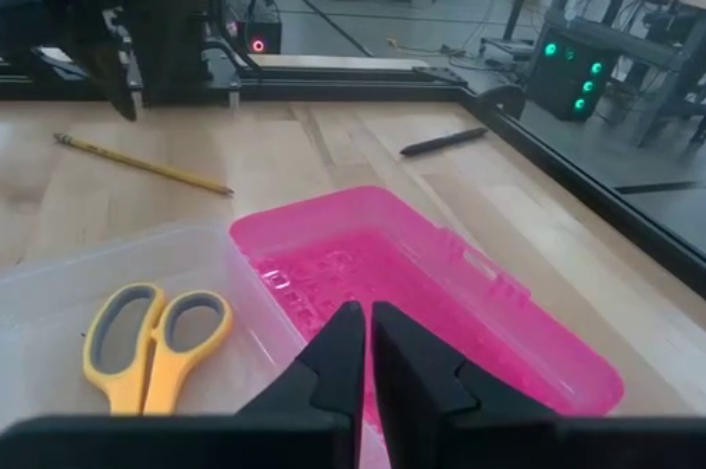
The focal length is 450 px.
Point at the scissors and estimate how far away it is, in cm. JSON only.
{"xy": [138, 397], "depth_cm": 21.2}
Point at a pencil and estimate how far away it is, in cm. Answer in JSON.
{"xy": [193, 179], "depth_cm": 38.8}
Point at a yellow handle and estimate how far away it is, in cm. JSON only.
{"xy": [174, 362], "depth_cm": 22.8}
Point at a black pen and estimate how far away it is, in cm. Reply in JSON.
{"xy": [464, 136], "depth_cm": 52.5}
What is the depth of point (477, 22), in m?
4.099
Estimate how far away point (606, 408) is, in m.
0.213
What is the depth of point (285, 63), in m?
0.660
